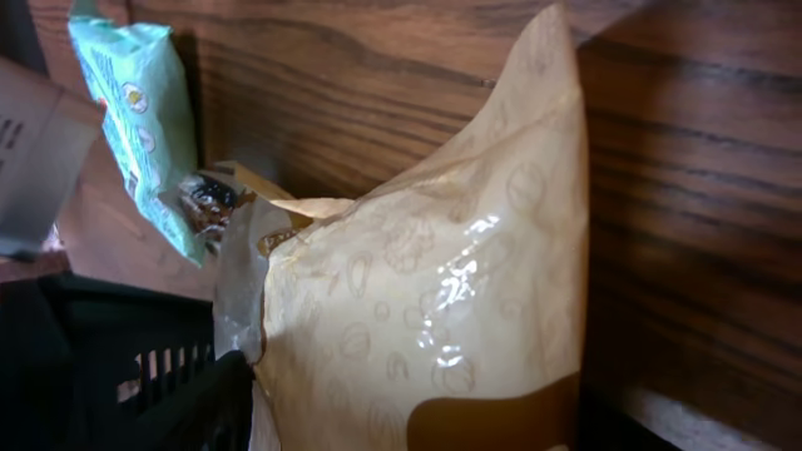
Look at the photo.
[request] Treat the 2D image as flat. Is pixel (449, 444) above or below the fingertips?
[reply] below
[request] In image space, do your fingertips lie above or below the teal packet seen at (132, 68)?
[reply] below
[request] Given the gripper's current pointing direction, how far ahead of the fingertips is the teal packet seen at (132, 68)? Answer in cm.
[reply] 10.3
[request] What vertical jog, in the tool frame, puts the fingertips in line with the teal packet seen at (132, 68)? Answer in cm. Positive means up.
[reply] 6.1
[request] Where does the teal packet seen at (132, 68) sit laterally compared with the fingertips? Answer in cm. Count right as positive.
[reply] -10.9
